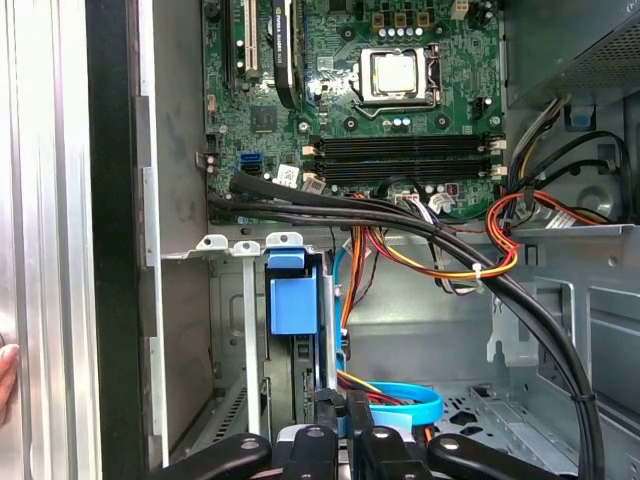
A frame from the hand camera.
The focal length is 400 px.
Guess how far the spot at pixel (287, 99) is from the lens. Reply in plain English.
The spot at pixel (287, 99) is at a depth of 11.0 inches.
Guess how far the spot at pixel (114, 105) is from the lens. Reply in plain English.
The spot at pixel (114, 105) is at a depth of 6.7 inches.
Guess how far the spot at pixel (51, 184) is from the lens. Reply in plain English.
The spot at pixel (51, 184) is at a depth of 13.5 inches.
Guess how far the spot at pixel (536, 204) is from the lens. Reply in plain English.
The spot at pixel (536, 204) is at a depth of 11.5 inches.
Guess how far the spot at pixel (592, 321) is from the lens. Reply in plain English.
The spot at pixel (592, 321) is at a depth of 10.1 inches.
Guess how far the spot at pixel (345, 286) is from the lens. Reply in plain English.
The spot at pixel (345, 286) is at a depth of 13.4 inches.
is the camera less than 5 inches away from the spot at pixel (479, 32)
Reply YES or NO.
NO.
